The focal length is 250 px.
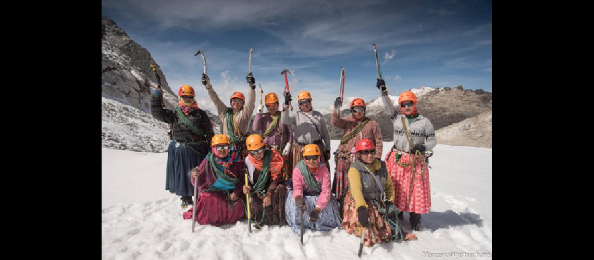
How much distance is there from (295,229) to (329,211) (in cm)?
49

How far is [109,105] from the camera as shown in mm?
15727

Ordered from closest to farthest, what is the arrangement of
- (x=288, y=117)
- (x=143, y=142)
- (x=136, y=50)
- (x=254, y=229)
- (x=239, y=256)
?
(x=239, y=256)
(x=254, y=229)
(x=288, y=117)
(x=143, y=142)
(x=136, y=50)

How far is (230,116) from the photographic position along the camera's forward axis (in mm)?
4191

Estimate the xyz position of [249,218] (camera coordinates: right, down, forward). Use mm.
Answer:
(-619, 1153, 3301)

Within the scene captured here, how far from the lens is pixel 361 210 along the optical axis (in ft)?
9.07

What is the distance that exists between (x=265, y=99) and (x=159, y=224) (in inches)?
94.1

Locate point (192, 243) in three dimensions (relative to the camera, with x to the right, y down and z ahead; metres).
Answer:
(-1.21, 1.31, 2.93)

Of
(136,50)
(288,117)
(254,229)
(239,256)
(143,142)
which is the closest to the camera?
(239,256)

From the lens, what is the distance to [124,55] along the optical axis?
37594 mm

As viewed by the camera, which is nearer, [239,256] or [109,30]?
[239,256]

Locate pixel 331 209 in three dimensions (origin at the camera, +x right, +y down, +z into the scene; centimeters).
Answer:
(46, 105, 335)

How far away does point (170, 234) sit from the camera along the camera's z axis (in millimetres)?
3248

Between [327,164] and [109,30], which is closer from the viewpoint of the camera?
[327,164]

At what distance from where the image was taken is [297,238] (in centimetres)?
309

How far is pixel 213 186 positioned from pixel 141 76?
32666 mm

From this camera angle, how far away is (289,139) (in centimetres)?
426

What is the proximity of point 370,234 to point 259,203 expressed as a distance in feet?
4.88

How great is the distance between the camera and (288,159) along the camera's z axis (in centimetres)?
405

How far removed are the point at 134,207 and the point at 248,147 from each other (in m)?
2.33

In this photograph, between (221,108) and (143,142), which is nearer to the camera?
(221,108)

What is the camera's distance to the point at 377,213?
10.00 feet

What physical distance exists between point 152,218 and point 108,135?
8.94 metres
